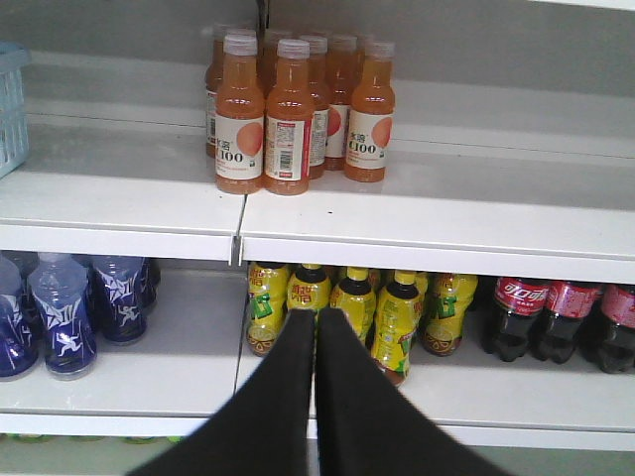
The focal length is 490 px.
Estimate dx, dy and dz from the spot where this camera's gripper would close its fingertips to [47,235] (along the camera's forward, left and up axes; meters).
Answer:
(0.430, 0.299, 0.014)

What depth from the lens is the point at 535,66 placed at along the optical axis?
82.8 cm

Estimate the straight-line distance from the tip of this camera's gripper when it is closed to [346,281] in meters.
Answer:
0.59

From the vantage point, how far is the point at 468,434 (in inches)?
28.67

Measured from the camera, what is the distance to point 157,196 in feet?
2.09

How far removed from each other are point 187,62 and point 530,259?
1.973 ft

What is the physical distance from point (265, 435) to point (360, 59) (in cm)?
69.0

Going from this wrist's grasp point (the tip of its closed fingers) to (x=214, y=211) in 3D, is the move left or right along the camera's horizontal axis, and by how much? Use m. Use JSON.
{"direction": "left", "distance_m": 0.127}

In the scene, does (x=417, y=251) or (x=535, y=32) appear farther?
(x=535, y=32)

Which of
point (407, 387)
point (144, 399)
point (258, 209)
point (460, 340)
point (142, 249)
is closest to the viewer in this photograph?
point (142, 249)

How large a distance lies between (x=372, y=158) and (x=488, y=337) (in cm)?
39.1

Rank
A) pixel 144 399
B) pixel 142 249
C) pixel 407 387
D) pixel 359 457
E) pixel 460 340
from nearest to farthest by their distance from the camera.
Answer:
pixel 359 457, pixel 142 249, pixel 144 399, pixel 407 387, pixel 460 340

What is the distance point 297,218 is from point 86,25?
482 millimetres

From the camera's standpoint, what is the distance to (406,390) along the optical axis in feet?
2.54

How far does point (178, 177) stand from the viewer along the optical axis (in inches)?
27.48

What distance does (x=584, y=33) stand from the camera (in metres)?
0.81

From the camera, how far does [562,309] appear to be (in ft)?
2.64

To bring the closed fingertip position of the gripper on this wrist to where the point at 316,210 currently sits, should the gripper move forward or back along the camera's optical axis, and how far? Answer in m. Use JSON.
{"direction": "forward", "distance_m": 0.522}

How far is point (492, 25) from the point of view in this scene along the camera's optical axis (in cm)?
79.5

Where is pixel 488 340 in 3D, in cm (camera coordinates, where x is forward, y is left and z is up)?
(86.0, -30.0, -20.9)

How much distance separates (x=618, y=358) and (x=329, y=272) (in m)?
0.52

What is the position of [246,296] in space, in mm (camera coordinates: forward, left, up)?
(953, 135, -146)

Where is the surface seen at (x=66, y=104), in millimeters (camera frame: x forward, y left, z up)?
(834, 419, 196)

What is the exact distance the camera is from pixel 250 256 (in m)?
0.57

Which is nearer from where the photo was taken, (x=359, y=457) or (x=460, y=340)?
(x=359, y=457)

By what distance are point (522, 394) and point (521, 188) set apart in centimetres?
32.9
